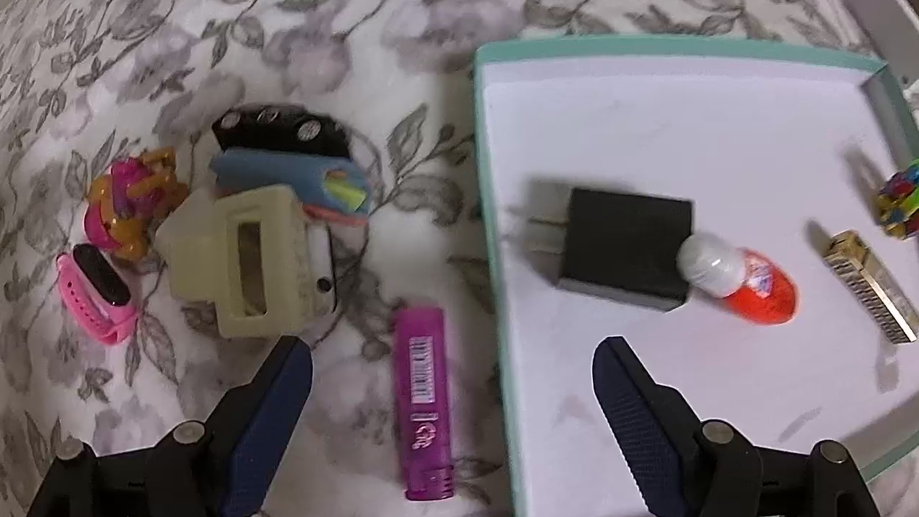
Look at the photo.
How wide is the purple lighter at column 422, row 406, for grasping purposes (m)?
approximately 0.022 m

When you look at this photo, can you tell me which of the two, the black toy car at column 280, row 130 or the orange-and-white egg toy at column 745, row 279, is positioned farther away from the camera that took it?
the black toy car

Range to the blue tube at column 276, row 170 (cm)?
approximately 17.3 cm

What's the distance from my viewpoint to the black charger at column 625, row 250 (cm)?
approximately 15.7 cm

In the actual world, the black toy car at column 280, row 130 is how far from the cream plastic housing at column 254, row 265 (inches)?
approximately 2.7 in

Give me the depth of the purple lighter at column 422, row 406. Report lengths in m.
approximately 0.167 m

